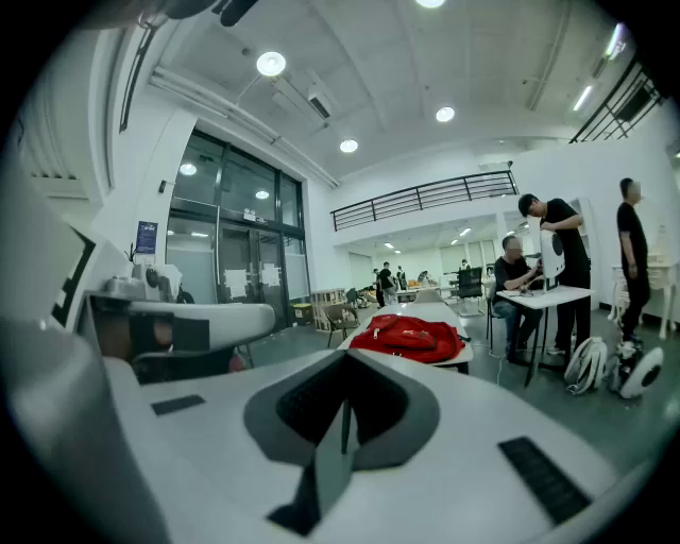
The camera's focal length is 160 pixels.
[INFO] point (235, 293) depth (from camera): 2.81 metres
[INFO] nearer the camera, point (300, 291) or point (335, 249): point (300, 291)
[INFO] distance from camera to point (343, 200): 5.64 metres
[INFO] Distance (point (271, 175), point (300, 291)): 3.46 metres
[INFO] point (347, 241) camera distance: 5.52 metres
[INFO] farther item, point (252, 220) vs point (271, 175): point (271, 175)
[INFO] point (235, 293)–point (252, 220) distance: 1.62 metres
